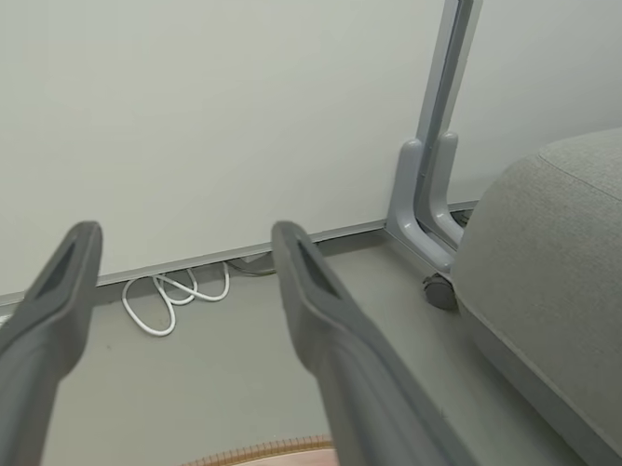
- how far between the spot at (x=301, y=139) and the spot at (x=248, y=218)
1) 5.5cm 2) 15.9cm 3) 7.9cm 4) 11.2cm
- 2
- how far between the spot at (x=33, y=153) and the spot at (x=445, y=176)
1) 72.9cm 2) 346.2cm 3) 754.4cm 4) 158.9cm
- 1
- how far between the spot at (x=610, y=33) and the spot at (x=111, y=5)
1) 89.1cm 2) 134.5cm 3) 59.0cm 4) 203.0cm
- 1
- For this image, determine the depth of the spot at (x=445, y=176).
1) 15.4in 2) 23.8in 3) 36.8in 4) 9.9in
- 3
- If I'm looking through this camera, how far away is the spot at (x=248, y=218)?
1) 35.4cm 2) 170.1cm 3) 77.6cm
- 3
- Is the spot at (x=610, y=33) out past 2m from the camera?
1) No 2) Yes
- 1
